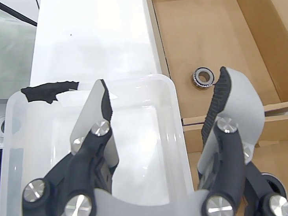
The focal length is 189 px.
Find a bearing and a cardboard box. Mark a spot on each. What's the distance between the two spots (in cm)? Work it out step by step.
Bearing: at (202, 76), depth ≈ 33.6 cm
Cardboard box: at (219, 22), depth ≈ 38.4 cm
Gap across the image ≈ 12.0 cm
Depth gap = 38.4 - 33.6 = 4.8 cm
Distance = √(gap across the image² + depth gap²) = √(12.0² + 4.8²) = 12.9 cm
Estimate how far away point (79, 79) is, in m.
0.326
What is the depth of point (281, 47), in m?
0.318
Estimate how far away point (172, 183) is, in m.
0.265
